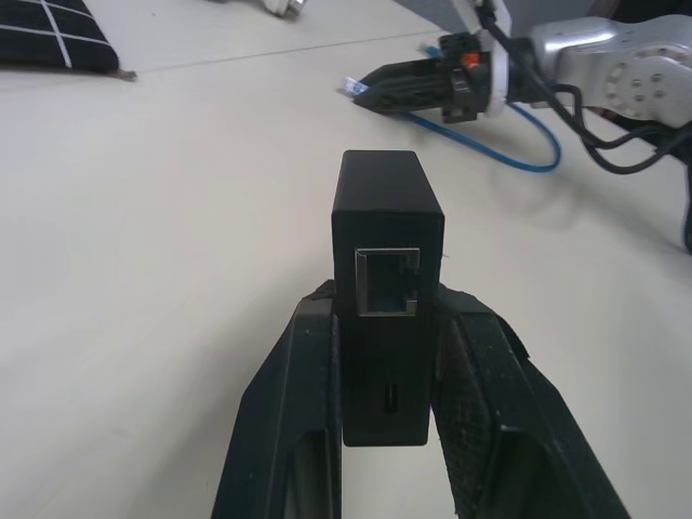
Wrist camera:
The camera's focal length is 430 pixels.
(1) From the camera, how far is pixel column 30, row 45? A rough figure will do.
Solution: 24cm
(2) Say whether pixel column 507, row 376 is located less than 4cm from the camera that shot this. True or false?
Solution: False
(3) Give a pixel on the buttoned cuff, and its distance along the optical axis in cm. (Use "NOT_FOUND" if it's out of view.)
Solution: NOT_FOUND
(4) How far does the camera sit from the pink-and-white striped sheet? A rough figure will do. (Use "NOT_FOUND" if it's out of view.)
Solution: NOT_FOUND
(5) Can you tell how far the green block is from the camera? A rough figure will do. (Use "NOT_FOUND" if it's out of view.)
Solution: NOT_FOUND
(6) From where the camera sits, does pixel column 492, row 52 lie nearer than the box? True or false? (Use "NOT_FOUND" if it's out of view.)
Solution: False
